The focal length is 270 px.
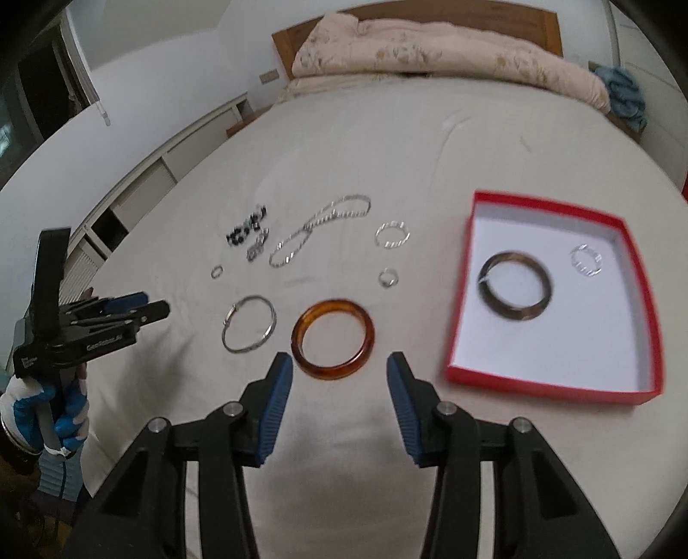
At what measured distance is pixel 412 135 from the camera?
455 mm

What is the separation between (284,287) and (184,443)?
8.95 inches

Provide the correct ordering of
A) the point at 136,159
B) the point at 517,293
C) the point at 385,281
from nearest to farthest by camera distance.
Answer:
1. the point at 517,293
2. the point at 385,281
3. the point at 136,159

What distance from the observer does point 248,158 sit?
638mm

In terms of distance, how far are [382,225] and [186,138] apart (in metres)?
1.681

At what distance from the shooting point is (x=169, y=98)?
1.043m

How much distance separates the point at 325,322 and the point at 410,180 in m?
0.245

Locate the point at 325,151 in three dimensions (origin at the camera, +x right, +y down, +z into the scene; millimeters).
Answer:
(-30, -287, 497)

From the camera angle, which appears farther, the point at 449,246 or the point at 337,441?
the point at 449,246

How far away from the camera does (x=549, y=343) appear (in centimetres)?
16.4

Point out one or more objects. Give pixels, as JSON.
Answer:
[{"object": "amber bangle", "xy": [297, 339]}, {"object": "small silver bracelet", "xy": [597, 262]}, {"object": "dark bangle", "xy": [547, 285]}, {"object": "red box", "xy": [550, 382]}]

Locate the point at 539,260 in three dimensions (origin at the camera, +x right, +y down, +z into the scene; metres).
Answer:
(0.202, -0.029, 0.210)

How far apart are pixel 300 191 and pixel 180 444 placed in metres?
0.407

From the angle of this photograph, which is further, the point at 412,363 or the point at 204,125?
the point at 204,125

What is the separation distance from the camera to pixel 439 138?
424 mm

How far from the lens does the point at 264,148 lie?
2.115ft

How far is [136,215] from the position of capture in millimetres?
1134

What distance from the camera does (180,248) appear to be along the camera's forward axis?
42.2cm
